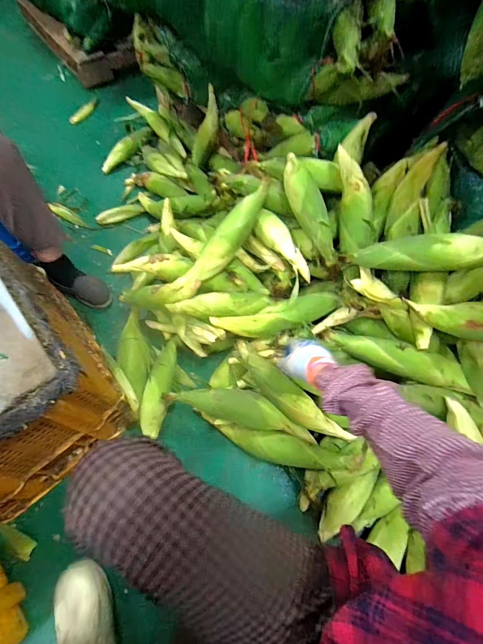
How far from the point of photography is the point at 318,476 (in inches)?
26.88

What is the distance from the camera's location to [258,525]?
1.172 ft

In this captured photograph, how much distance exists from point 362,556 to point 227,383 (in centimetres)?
47.0

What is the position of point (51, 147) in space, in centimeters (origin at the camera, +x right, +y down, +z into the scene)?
(-100.1, -91.8, 161.9)

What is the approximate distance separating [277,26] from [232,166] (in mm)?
541

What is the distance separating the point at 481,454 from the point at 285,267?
57.7 cm

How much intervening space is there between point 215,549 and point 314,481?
444mm

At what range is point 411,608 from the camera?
21.2 centimetres

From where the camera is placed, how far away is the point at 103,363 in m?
0.796

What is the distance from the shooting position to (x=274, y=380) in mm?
727

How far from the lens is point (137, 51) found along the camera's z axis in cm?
117.4

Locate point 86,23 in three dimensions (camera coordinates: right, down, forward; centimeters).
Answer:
(-81.4, -156.4, 160.7)

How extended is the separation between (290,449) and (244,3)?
3.440ft

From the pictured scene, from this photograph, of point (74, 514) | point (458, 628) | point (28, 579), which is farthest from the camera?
point (28, 579)

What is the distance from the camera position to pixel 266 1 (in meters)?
0.689

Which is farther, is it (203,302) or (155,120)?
(155,120)

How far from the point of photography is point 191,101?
1.208 metres

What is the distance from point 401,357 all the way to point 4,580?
0.985 meters

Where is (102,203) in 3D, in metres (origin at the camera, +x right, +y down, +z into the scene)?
(-0.558, -0.477, 1.232)

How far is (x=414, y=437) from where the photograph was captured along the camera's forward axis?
352 millimetres

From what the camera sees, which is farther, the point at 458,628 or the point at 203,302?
the point at 203,302

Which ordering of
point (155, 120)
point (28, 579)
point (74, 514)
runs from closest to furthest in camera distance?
point (74, 514)
point (28, 579)
point (155, 120)

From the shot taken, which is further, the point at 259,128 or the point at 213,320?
the point at 259,128
